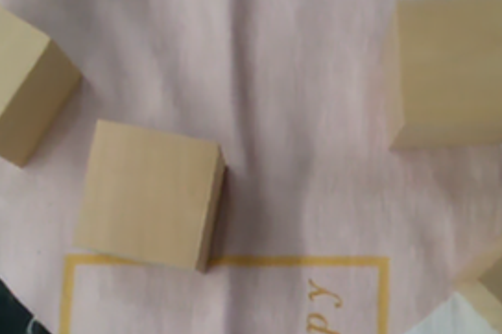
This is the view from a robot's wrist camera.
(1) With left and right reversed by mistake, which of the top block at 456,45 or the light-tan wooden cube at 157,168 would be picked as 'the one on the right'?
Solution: The light-tan wooden cube
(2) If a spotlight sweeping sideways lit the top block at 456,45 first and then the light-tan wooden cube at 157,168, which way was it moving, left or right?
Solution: Left
